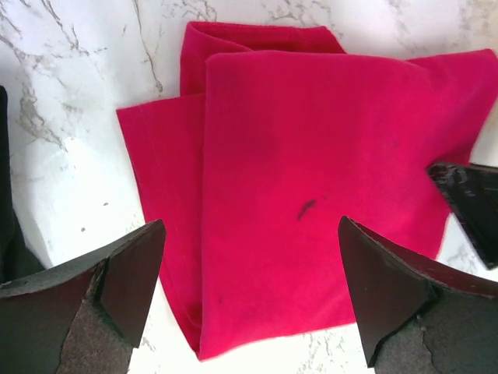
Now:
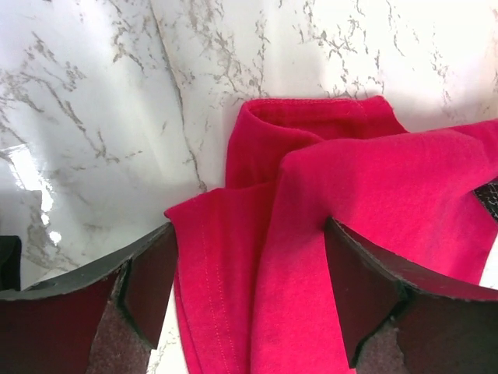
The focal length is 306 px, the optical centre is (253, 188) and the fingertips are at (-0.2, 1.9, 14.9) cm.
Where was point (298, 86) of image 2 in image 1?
[244, 4]
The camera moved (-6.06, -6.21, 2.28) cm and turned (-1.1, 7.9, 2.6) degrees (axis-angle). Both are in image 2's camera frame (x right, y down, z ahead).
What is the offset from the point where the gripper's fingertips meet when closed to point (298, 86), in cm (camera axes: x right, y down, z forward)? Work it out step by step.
Same point in image 1: (244, 4)
Lens distortion: small
With the camera's turn undone = (244, 4) rotated by (1.1, -7.9, -2.6) degrees = (192, -5)
Disparity in x = 192 - 298 = -106 px
Pixels from centre = 192 - 253 = -61 px
Depth = (focal length · move right - pixels from centre · move ahead) / disparity = (306 · (-6.06) - (-61) · 2.28) / (-106) = (-1854.36 - (-139.08)) / (-106) = -1715.28 / (-106) = 16.2 cm
Right of the camera = (x - centre x) · depth / focal length = (298 - 253) · 16.2 / 306 = 2.4 cm
Down from the camera = (y - centre y) · depth / focal length = (86 - 188) · 16.2 / 306 = -5.4 cm
From the fingertips = (right, down, depth) - fingertips = (2.4, -5.4, 16.2) - (-0.2, 1.9, 14.9) = (2.6, -7.3, 1.3) cm
Between the fingers? no
